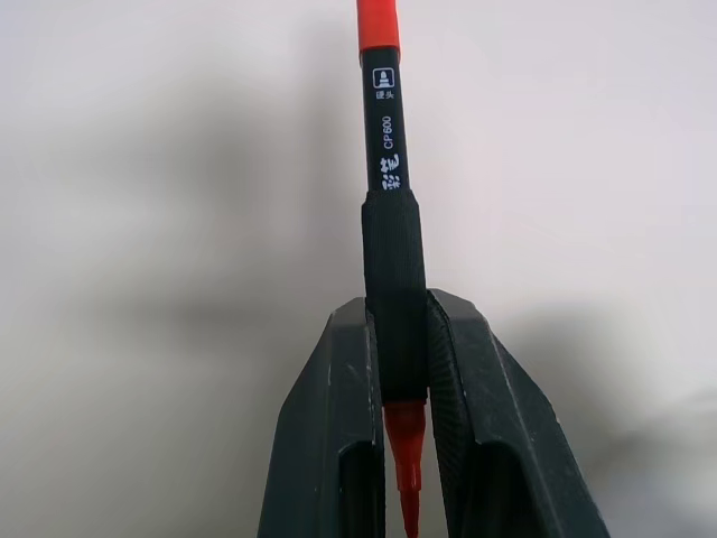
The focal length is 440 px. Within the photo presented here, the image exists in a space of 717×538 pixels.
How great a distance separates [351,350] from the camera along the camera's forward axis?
7.2cm

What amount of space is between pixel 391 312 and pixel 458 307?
0.046 ft

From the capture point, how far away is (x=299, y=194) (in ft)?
0.520

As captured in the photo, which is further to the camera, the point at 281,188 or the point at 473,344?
the point at 281,188

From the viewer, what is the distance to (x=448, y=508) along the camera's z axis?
6.9 cm

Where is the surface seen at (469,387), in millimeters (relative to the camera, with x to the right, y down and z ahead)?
(16, 17, 64)

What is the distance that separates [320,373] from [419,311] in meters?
0.028

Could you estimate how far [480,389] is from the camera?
0.209 ft

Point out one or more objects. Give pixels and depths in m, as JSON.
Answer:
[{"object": "black-bodied marker", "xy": [387, 167], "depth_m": 0.094}]

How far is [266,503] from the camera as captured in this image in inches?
2.17

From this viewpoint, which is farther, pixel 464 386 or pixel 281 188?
pixel 281 188

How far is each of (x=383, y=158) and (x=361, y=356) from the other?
0.045m

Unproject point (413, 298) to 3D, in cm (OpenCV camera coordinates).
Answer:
(1.1, 0.6, 9.0)

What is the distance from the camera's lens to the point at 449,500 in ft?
0.221

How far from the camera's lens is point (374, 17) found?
10.0 cm

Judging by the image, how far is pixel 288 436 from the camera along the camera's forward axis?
0.203ft
